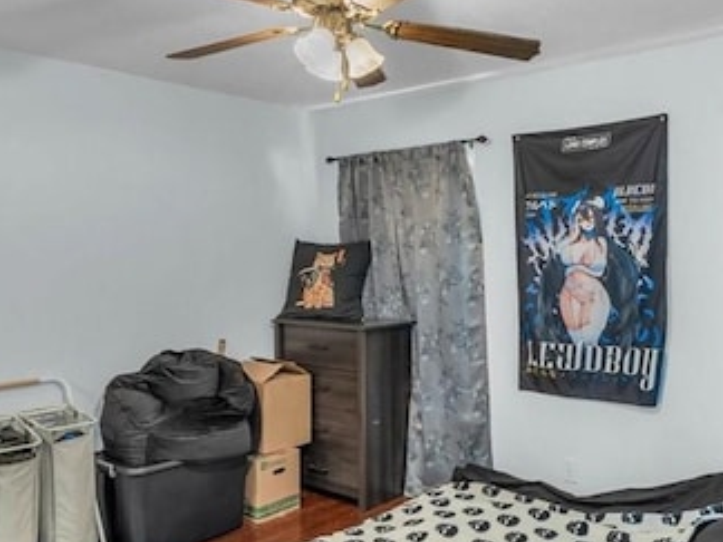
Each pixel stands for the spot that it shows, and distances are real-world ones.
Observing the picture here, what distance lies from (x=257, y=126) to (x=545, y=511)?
279 cm

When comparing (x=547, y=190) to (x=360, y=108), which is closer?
(x=547, y=190)

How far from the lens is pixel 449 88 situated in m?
3.96

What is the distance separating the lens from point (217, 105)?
14.3 ft

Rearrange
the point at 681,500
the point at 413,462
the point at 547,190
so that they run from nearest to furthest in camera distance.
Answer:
1. the point at 681,500
2. the point at 547,190
3. the point at 413,462

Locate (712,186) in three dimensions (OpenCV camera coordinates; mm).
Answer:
(1518, -366, 2962)

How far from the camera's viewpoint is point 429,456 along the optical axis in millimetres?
4054

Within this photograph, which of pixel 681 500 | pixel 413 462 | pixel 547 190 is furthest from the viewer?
pixel 413 462

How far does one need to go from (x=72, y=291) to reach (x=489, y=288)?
207 cm

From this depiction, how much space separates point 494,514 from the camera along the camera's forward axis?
321cm

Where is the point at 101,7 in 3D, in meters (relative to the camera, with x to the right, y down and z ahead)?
(-0.97, -1.01, 2.92)

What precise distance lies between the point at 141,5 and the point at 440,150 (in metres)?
1.69

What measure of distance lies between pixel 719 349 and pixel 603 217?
78 centimetres

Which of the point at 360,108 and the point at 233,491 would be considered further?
the point at 360,108

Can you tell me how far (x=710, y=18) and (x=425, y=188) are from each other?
5.69ft

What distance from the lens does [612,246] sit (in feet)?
10.7

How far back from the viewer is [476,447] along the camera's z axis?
384 cm

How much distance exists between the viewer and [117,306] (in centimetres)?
394

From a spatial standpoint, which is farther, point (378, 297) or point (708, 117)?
point (378, 297)

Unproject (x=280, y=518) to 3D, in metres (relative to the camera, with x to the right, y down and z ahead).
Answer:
(-0.41, 1.30, 3.94)

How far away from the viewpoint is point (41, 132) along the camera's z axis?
368 centimetres

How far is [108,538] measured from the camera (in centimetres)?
362

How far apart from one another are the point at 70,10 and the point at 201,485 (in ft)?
7.14
